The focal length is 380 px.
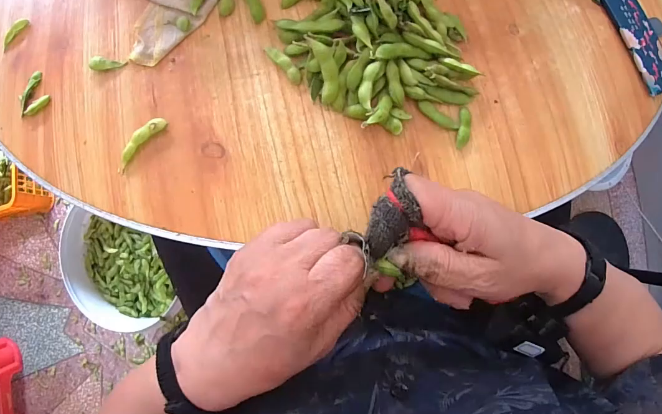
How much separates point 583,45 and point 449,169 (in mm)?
229

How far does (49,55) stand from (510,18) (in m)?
0.460

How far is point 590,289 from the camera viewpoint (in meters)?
0.220

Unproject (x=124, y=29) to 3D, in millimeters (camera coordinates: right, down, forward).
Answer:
(-194, -170, 294)

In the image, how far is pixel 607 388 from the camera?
0.700 feet

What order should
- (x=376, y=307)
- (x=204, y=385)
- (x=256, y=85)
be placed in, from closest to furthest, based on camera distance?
(x=204, y=385), (x=256, y=85), (x=376, y=307)

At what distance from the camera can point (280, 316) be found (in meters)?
0.188

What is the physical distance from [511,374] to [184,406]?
216mm

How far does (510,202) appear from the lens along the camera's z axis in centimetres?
30.1

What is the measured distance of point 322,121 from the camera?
0.973 feet

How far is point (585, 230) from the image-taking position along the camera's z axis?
42.40 inches

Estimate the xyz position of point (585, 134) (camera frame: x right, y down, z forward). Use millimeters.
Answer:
(248, -75, 309)

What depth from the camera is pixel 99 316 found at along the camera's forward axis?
2.244 feet

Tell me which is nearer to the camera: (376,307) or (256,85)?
(256,85)

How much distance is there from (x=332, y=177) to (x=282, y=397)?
0.539 ft

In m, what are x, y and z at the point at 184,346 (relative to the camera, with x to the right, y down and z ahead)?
(-0.091, 0.085, 0.213)

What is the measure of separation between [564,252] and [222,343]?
21.3 centimetres

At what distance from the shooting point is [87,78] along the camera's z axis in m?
0.289

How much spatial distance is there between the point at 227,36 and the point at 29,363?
135.9 centimetres

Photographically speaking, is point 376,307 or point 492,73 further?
point 376,307

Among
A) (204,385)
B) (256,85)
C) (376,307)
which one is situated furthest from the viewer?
(376,307)

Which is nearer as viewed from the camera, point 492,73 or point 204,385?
point 204,385

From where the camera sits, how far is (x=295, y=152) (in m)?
0.294
